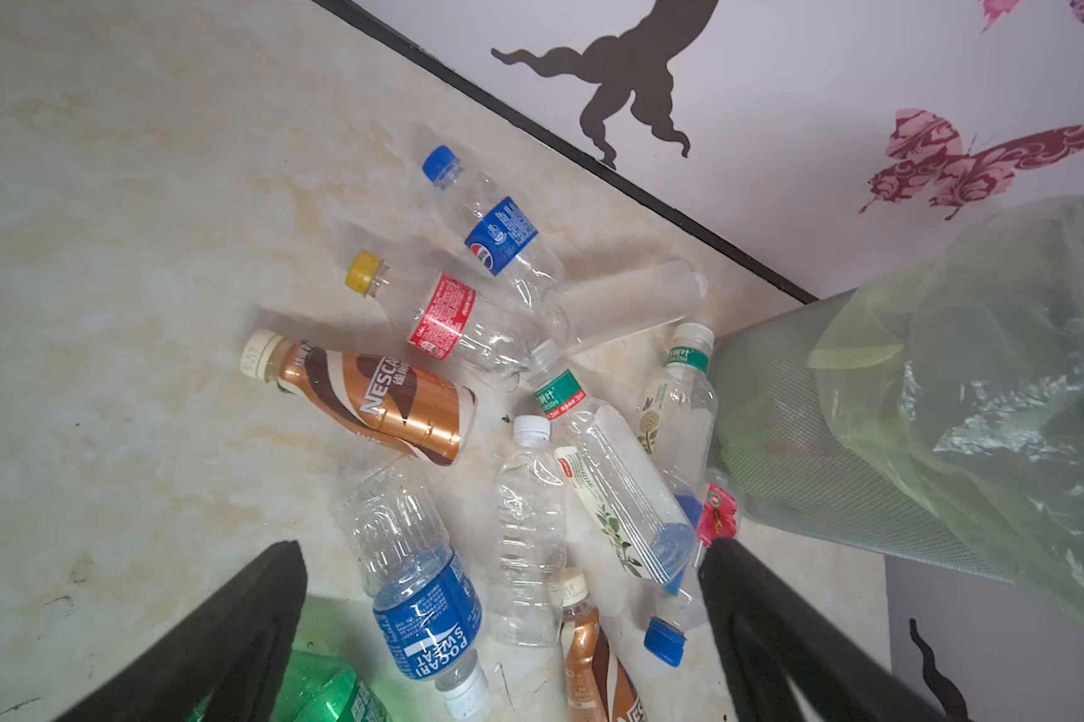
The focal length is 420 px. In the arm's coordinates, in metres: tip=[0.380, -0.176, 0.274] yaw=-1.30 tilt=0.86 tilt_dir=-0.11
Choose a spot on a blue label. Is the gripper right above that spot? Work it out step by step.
Blue label: pixel (432, 625)
Where the gripper would land: (365, 504)
Offset right in the image: about 0.044 m
Offset up in the image: about -0.066 m
Image right, in the arm's axes = (cos(yaw), sin(yaw)) = (cos(-1.30), sin(-1.30)) = (0.267, -0.964)
Image up, in the arm's axes = (-sin(yaw), cos(yaw)) = (0.964, 0.267)
Move = offset right * image right + offset up * image up = 0.044 * (0.267, -0.964) + (-0.066) * (0.964, 0.267) = (-0.052, -0.060) m
Target = tip + move = (0.380, -0.176) + (-0.052, -0.060) = (0.328, -0.236) m
Distance to move = sqrt((-0.052)^2 + (-0.060)^2) = 0.079 m
Lined up (within 0.02 m)? 0.079 >= 0.02, so no
